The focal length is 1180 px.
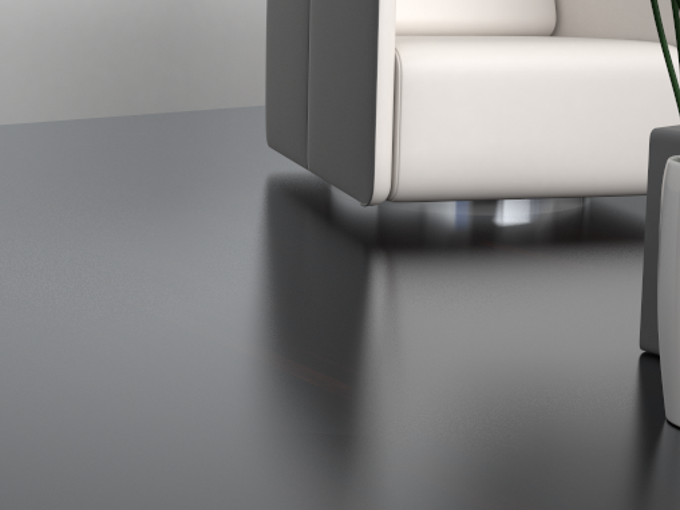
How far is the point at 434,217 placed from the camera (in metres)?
2.58

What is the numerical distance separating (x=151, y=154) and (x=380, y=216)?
3.16ft

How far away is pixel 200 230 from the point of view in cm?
237

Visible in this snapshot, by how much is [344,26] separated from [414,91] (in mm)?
233

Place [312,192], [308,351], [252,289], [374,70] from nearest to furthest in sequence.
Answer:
[308,351], [252,289], [374,70], [312,192]

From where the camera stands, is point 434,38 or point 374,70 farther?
point 434,38

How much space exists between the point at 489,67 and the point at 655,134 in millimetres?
776

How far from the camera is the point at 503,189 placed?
2.47 meters

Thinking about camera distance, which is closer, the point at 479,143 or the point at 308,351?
the point at 308,351

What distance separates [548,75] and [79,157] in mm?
1384

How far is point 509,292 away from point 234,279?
0.46m

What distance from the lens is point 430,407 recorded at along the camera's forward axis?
148 cm

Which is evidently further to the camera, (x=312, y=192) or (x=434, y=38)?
(x=312, y=192)

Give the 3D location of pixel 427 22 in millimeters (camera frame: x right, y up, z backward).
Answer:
(220, 577, -2915)

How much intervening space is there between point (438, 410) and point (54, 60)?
2.76 meters

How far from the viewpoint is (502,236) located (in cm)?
242

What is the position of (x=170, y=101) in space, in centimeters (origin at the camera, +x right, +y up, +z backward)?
(-61, 56, -423)

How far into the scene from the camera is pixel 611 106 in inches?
97.9

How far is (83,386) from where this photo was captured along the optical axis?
58.9 inches

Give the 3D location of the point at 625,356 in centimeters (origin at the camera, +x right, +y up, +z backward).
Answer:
(39, -14, -171)

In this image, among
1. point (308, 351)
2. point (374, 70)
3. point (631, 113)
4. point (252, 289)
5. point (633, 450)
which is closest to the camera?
point (633, 450)

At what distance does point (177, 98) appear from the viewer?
13.9 ft

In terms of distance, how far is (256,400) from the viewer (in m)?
1.48
